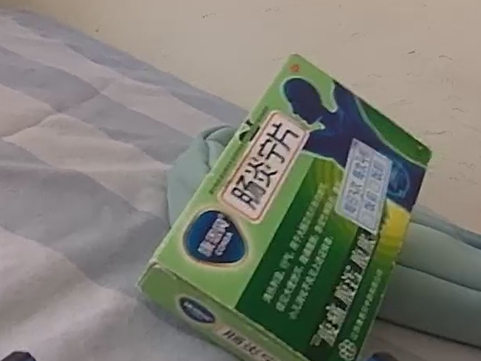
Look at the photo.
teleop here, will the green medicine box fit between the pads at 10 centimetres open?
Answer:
Yes
